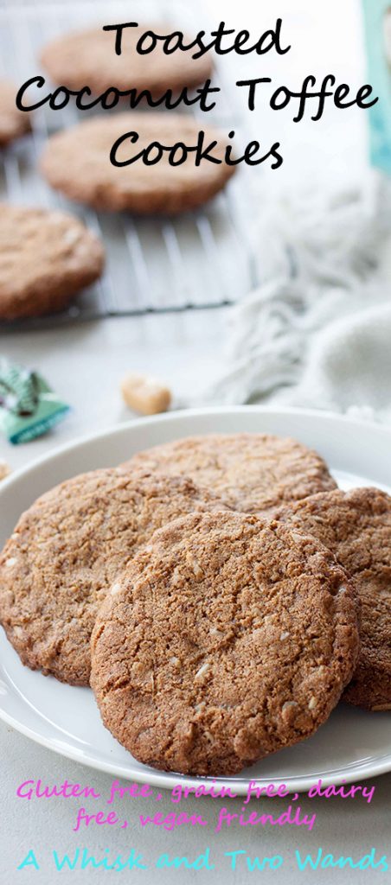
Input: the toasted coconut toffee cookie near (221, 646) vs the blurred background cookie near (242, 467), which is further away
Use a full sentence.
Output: Depth comparison of the toasted coconut toffee cookie near (221, 646) and the blurred background cookie near (242, 467): the farther is the blurred background cookie.
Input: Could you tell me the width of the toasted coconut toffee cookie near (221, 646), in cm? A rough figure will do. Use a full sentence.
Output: A gripper closing on the toasted coconut toffee cookie near (221, 646) needs an opening of about 8 centimetres.
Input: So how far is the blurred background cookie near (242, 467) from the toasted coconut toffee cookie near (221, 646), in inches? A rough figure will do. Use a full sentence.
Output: distance from the blurred background cookie near (242, 467) to the toasted coconut toffee cookie near (221, 646) is roughly 4 inches
